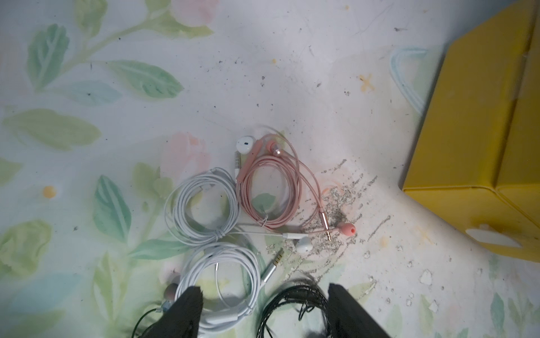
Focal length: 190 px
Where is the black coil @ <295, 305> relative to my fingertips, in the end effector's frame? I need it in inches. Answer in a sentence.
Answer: Go 1.2 inches right, 3.6 inches down and 1.9 inches forward.
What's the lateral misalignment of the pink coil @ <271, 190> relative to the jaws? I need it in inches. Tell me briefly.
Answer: Something like 0.3 inches right.
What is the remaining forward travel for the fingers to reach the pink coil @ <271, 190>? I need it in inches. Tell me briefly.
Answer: 3.7 inches in the pointing direction.
